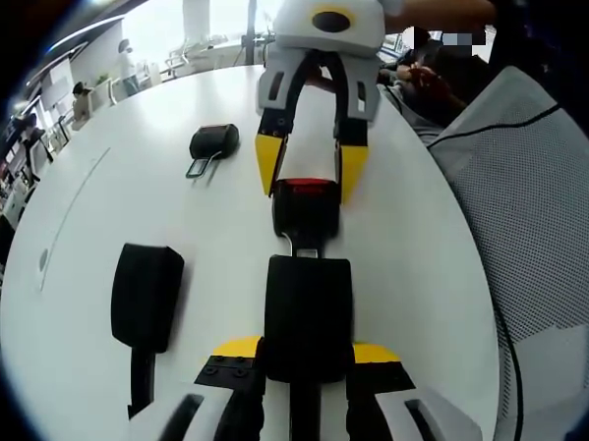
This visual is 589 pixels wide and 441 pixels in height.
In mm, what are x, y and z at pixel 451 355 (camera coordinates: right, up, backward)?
(126, -104, -104)

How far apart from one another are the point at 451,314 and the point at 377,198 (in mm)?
129

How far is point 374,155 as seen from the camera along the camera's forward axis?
0.231 m

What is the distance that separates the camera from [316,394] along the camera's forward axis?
0.090 m

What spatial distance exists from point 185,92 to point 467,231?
0.585 meters

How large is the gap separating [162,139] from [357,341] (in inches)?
13.26

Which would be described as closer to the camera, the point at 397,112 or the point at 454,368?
the point at 454,368

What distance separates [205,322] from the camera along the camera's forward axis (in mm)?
119

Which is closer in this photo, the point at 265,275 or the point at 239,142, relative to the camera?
the point at 265,275

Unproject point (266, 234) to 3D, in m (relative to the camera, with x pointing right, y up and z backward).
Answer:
(-0.021, -0.011, -0.161)

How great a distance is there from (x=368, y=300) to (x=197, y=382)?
12.0 centimetres

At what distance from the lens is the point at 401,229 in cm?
17.0

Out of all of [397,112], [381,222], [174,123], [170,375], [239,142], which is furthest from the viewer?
[397,112]

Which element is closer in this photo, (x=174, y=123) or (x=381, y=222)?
(x=381, y=222)

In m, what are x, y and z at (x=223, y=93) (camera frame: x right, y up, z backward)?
(-0.141, 0.255, -0.342)

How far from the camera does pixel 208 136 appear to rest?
0.199 meters

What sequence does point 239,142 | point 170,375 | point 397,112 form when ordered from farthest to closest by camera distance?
point 397,112
point 239,142
point 170,375

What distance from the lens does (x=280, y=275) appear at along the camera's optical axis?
0.116 meters

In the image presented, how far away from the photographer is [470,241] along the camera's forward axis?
0.550 ft

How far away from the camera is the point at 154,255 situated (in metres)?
0.114

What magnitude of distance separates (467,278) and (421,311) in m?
0.072

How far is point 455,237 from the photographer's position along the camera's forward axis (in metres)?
0.169

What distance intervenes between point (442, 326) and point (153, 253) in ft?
0.726
